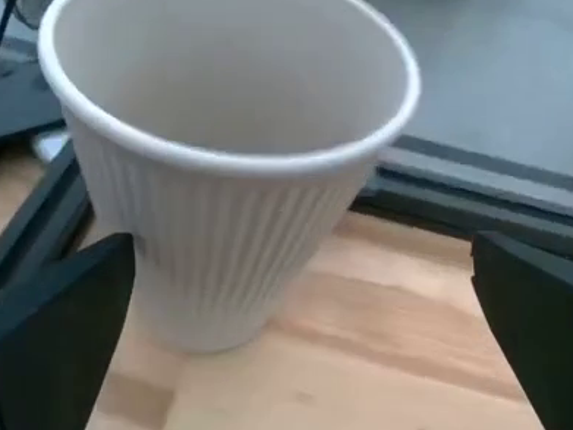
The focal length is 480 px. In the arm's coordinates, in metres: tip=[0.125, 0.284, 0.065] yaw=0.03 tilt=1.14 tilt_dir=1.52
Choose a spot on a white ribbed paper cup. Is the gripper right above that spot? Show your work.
White ribbed paper cup: pixel (224, 141)
Going straight down, the gripper lands at: (308, 257)
Offset right in the picture ≈ -0.020 m
Offset up in the picture ≈ 0.055 m
Picture right, in the arm's axes = (cos(yaw), sin(yaw)) = (cos(0.03), sin(0.03)) = (1.000, 0.030)
Picture up, in the arm's axes = (-sin(yaw), cos(yaw)) = (-0.030, 1.000)
Move = offset right × picture right + offset up × picture up = -0.020 × (1.000, 0.030) + 0.055 × (-0.030, 1.000) = (-0.022, 0.054) m
New position = tip + move = (0.125, 0.284) + (-0.022, 0.054) = (0.103, 0.338) m
Distance to move = √((-0.022)² + 0.054²) = 0.058 m
Lined up (within 0.02 m)? 0.058 ≥ 0.02, so no
